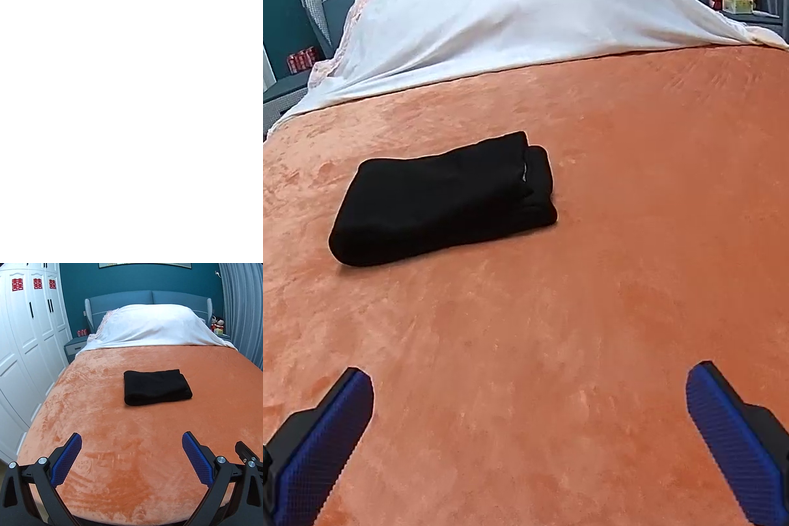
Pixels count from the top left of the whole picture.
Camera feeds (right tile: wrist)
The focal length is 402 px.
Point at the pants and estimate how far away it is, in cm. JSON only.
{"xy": [446, 210], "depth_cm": 47.6}
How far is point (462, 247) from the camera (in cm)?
48.7
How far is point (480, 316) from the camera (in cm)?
40.2
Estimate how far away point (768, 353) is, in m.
0.313
